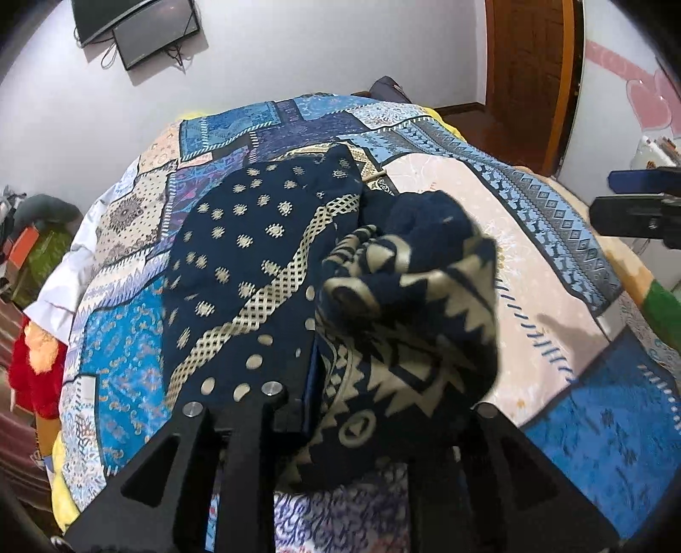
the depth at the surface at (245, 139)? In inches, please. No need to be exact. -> 20 in.
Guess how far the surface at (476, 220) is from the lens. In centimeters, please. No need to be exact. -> Roughly 24 cm.
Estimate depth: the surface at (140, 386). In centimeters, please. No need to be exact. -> It's 24 cm away.
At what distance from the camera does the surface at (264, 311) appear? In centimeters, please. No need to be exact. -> Roughly 14 cm from the viewpoint.
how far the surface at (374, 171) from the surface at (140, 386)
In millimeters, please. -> About 410 mm apart.
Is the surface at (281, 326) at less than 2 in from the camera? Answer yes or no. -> no
